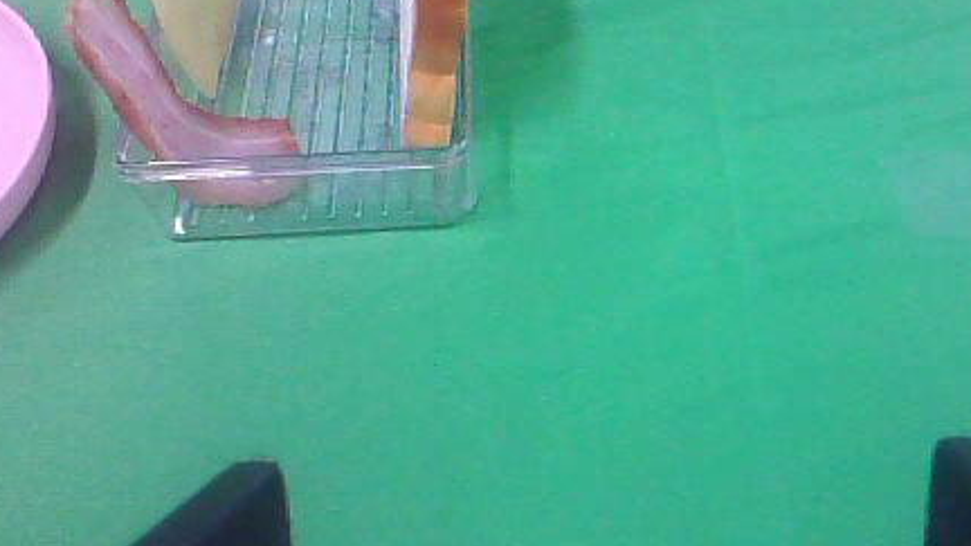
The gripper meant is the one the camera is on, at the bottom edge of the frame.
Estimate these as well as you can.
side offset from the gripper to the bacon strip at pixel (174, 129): left 162 mm
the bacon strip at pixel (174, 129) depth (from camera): 452 mm
